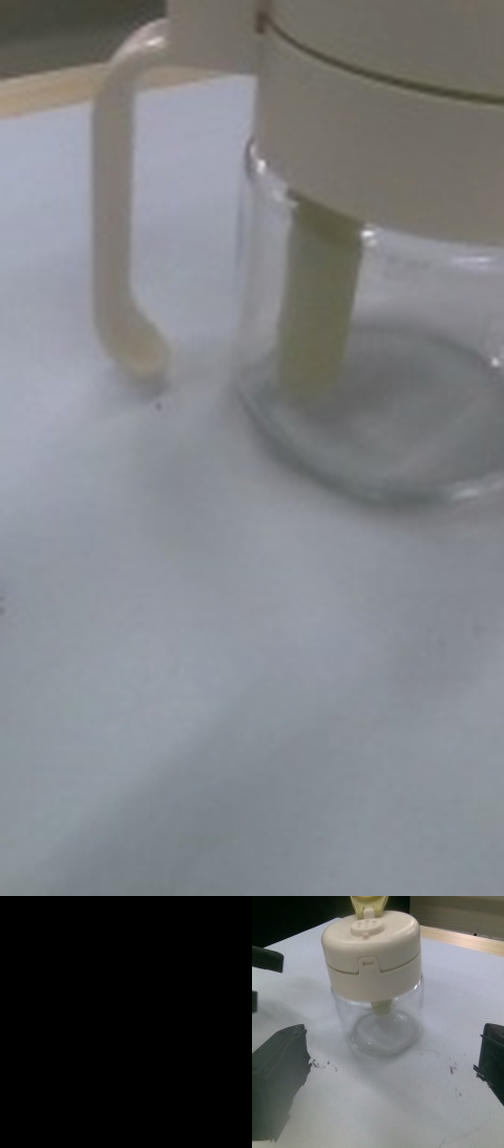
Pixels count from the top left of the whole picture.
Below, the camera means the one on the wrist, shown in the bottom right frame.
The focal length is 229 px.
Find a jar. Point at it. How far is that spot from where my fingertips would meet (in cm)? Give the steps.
Where the fingertips would meet: at (391, 1039), depth ≈ 11.2 cm
Jar: at (377, 984), depth ≈ 16.7 cm
Forward = object depth - fingertip depth = 16.7 - 11.2 = 5.5 cm
Right of the fingertips ≈ -0.6 cm
Down from the fingertips ≈ -3.6 cm
Straight-line distance = √(forward² + right² + down²) = √(5.5² + (-0.6)² + (-3.6)²) = 6.6 cm
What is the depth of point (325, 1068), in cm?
22.4
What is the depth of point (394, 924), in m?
0.167
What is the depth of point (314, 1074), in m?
0.220
